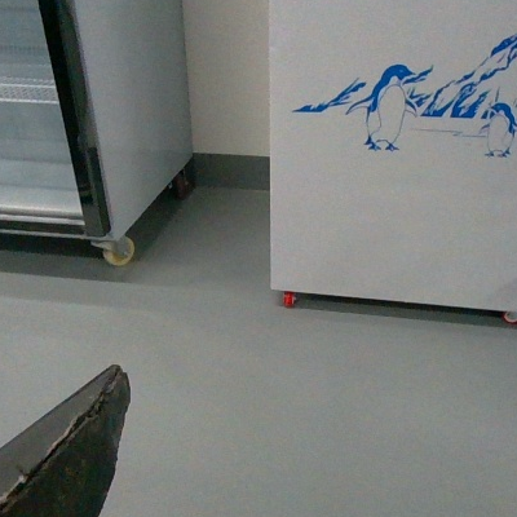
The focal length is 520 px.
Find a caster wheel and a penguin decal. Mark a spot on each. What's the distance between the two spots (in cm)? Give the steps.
Caster wheel: at (119, 259), depth: about 105.8 cm
Penguin decal: at (388, 104), depth: about 71.3 cm
Offset across the image: about 52.4 cm
Depth offset = 105.8 - 71.3 = 34.5 cm
Distance = sqrt(offset across the image^2 + depth offset^2) = sqrt(52.4^2 + 34.5^2) = 62.7 cm
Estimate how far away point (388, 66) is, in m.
0.690
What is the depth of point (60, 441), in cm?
7.6
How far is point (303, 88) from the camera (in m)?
0.723
